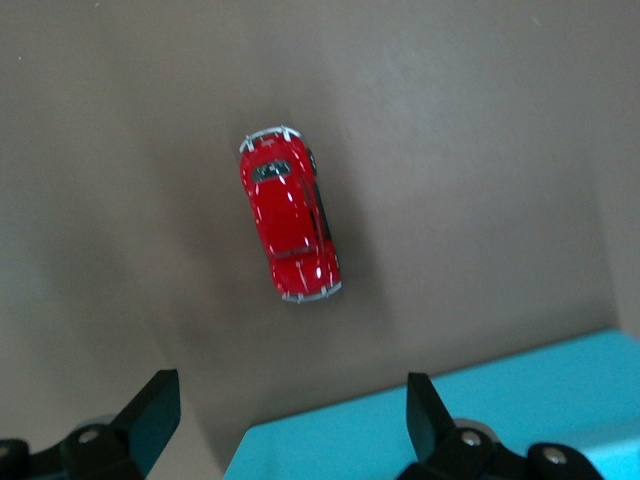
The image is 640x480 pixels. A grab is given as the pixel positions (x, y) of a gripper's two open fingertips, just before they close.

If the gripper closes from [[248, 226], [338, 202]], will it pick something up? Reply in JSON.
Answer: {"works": true}

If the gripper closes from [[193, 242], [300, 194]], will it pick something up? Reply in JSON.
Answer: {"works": false, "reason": "finger_hits_object"}

